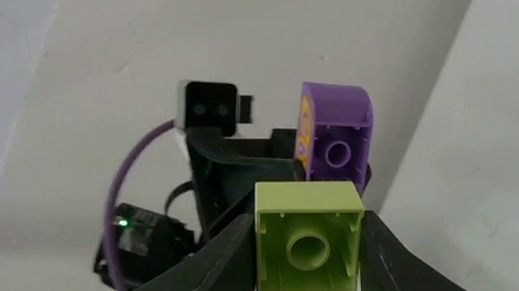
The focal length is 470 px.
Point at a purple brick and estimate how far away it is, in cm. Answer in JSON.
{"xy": [335, 126], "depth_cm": 22.0}
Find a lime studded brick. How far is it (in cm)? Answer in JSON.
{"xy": [308, 222], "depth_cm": 13.4}
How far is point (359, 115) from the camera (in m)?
0.217
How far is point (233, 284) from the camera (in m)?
0.104
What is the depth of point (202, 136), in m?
0.302
